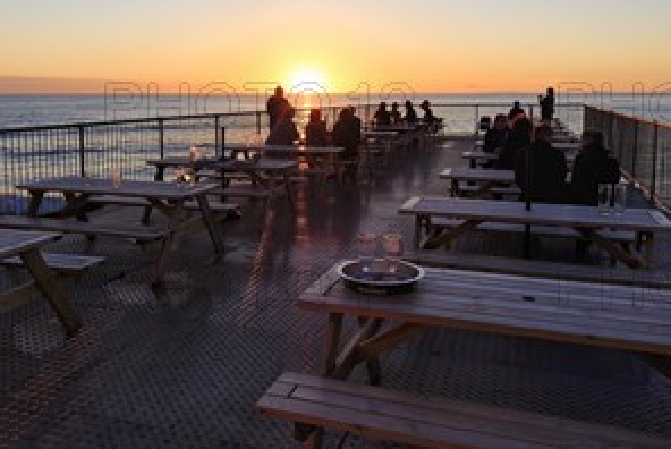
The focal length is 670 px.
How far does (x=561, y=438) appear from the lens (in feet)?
7.70

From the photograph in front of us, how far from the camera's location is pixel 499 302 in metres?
2.94

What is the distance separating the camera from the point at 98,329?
449 cm

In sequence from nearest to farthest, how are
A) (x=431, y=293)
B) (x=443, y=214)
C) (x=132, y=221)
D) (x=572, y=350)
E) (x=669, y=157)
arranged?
(x=431, y=293), (x=572, y=350), (x=443, y=214), (x=132, y=221), (x=669, y=157)

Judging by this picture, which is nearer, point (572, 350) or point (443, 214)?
point (572, 350)

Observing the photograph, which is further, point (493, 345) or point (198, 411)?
point (493, 345)

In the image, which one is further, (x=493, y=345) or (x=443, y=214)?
(x=443, y=214)

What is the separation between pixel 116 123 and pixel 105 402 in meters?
6.15

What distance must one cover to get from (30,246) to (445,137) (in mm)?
20193

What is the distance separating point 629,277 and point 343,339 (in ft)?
5.77

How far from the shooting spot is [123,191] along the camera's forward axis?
580 centimetres

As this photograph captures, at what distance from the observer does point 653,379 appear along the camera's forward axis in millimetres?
3832

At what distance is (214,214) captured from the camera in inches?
273

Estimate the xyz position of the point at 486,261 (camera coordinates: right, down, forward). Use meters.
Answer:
(0.98, 0.24, 4.46)

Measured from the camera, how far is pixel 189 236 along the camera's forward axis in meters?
7.33

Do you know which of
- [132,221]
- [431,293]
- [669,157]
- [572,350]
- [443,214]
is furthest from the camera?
[669,157]

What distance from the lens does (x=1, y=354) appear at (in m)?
4.06

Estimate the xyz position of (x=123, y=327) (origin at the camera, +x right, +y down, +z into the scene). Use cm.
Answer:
(-141, 68, 454)

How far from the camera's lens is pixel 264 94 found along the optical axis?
14.5m

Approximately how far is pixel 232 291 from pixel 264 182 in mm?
4978

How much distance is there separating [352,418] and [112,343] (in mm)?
2322

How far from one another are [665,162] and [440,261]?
6.60 meters

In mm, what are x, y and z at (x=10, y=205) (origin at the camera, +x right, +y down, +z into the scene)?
(-4308, -266, 8873)
